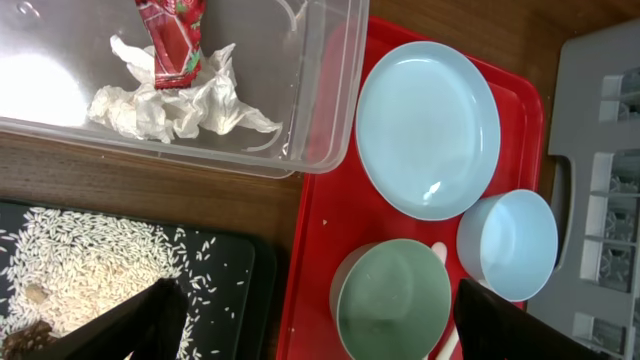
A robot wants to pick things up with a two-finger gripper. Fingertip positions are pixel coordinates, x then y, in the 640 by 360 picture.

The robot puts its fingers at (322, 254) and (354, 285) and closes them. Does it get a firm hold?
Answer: Yes

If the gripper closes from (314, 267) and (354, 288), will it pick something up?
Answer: Yes

